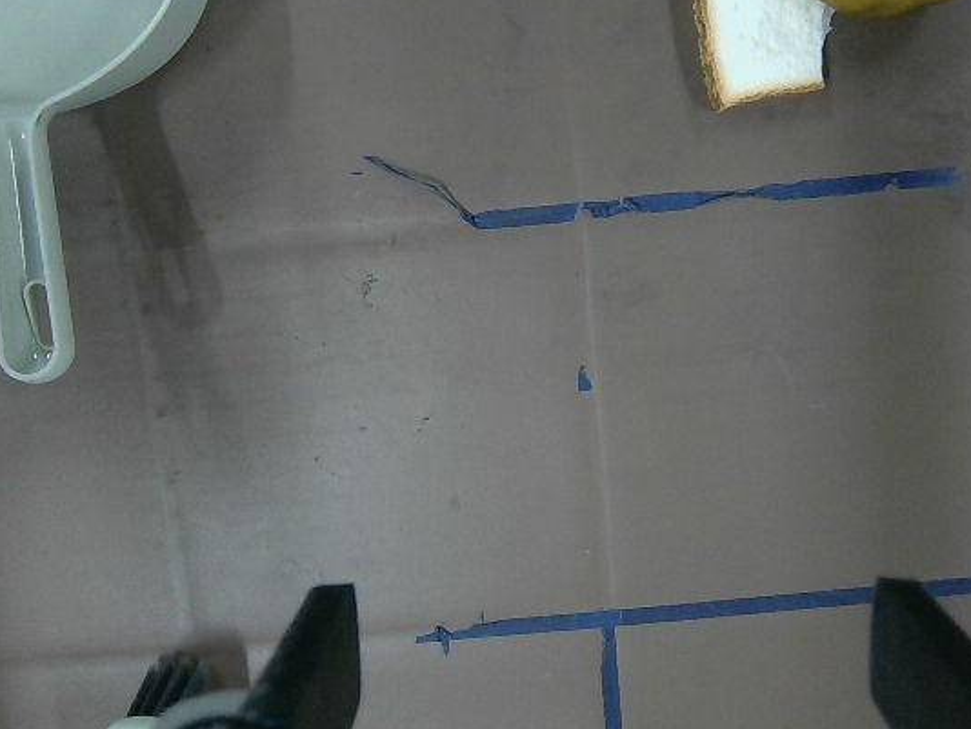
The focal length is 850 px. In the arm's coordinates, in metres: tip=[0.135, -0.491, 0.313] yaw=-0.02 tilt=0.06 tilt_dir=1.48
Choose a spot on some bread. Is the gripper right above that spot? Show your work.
Bread: at (760, 24)
Spot straight below the gripper: (570, 371)
Offset right in the image: about 0.102 m
Offset up in the image: about 0.184 m
Image right, in the arm's axes = (cos(yaw), sin(yaw)) = (cos(-0.02), sin(-0.02)) = (1.000, -0.020)
Image up, in the arm's axes = (-sin(yaw), cos(yaw)) = (0.020, 1.000)
Move = offset right * image right + offset up * image up = 0.102 * (1.000, -0.020) + 0.184 * (0.020, 1.000) = (0.106, 0.182) m
Goal = tip + move = (0.135, -0.491) + (0.106, 0.182) = (0.241, -0.309) m
Length of the move = sqrt(0.106^2 + 0.182^2) = 0.211 m
Lined up (within 0.02 m)? 0.211 >= 0.02, so no
